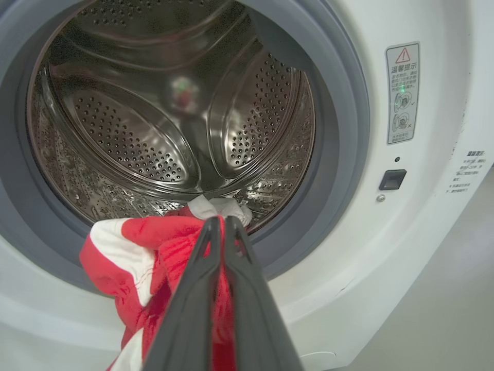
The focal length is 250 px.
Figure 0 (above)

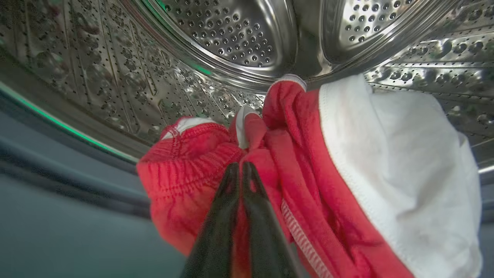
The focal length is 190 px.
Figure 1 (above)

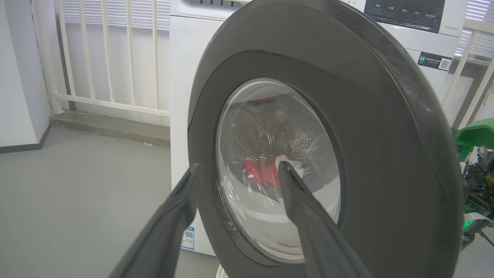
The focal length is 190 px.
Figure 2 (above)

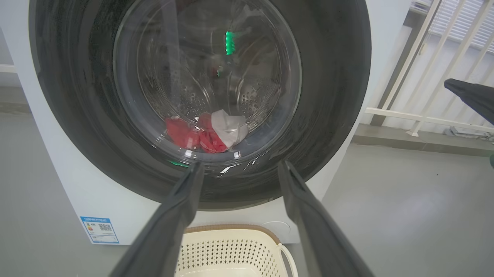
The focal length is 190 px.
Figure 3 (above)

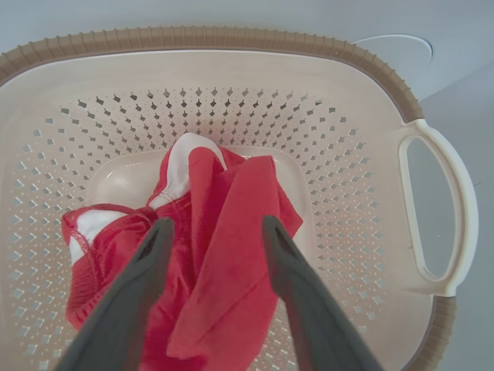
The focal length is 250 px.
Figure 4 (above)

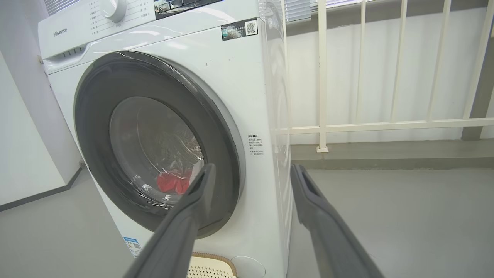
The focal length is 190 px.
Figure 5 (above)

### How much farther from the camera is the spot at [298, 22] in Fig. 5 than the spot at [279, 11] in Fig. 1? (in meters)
0.729 meters

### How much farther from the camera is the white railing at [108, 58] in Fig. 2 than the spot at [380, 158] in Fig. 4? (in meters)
0.977 meters

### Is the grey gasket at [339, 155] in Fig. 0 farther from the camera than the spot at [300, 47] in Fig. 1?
no

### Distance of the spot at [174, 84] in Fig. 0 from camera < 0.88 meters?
yes

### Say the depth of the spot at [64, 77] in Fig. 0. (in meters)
0.411 meters

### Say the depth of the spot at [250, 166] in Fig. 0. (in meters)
0.592 meters

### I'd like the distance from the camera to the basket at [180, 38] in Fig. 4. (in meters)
0.150 meters

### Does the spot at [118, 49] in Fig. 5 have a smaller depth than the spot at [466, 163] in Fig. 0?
no

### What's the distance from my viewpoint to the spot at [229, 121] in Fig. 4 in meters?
0.230 meters

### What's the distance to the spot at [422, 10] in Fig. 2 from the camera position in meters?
0.340 meters

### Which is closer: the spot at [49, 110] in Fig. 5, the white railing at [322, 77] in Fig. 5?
the white railing at [322, 77] in Fig. 5

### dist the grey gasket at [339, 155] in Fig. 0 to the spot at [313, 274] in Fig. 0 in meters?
0.166 meters

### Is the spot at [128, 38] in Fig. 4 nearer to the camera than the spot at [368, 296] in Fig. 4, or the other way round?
the spot at [128, 38] in Fig. 4

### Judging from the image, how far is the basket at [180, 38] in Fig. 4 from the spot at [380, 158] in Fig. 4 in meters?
0.151 meters

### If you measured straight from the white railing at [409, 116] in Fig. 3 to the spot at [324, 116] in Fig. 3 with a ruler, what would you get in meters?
1.606 meters

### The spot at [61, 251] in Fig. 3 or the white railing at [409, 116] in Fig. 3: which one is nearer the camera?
the spot at [61, 251] in Fig. 3

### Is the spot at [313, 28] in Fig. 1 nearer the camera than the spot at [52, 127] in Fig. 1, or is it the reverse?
the spot at [52, 127] in Fig. 1

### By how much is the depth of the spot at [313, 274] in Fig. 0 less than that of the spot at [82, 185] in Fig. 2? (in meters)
0.559 meters

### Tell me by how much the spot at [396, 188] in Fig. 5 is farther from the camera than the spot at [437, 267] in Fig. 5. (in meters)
0.346 meters

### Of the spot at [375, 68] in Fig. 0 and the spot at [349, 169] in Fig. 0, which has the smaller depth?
the spot at [375, 68] in Fig. 0

